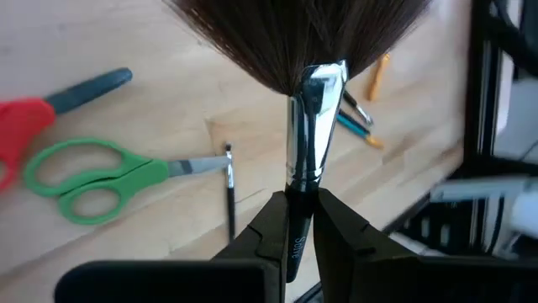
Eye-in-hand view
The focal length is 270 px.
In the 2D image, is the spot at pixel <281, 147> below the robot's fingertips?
nope

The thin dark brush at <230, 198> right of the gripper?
nope

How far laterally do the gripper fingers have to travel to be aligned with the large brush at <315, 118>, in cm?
0.3 centimeters to the right

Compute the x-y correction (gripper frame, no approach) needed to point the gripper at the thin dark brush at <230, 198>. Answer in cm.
4.5 centimeters to the left; 6.0 centimeters down

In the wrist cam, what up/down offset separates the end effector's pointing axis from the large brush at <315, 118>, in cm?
3.7 centimeters up

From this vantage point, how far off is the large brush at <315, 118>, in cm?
approximately 8.2 centimeters

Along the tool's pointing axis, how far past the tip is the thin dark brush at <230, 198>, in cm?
approximately 11.0 centimeters

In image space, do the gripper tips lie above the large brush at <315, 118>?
nope

